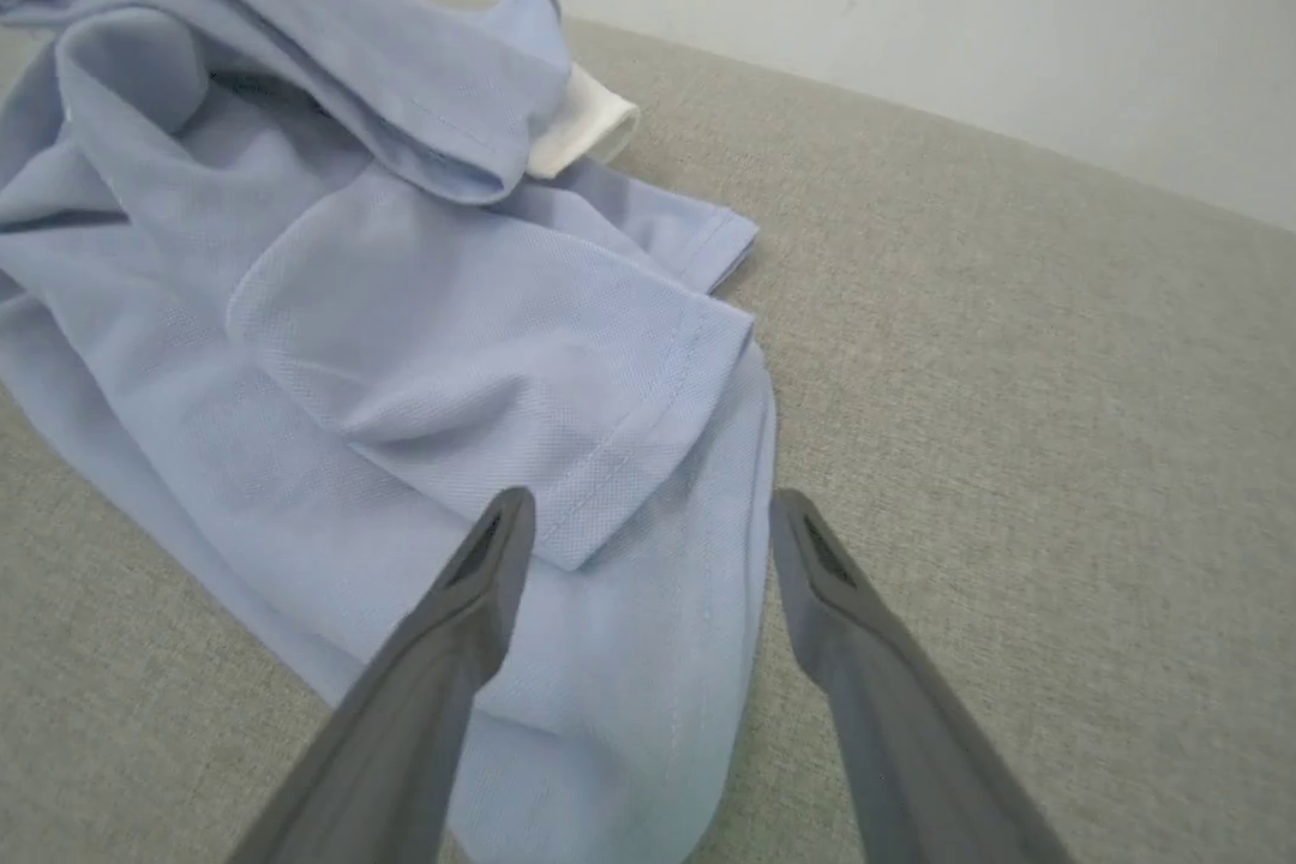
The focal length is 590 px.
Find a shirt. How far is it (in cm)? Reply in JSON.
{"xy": [405, 348], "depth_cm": 15.5}
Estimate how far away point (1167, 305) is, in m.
0.237
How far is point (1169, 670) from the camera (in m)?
0.155
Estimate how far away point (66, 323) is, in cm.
14.4
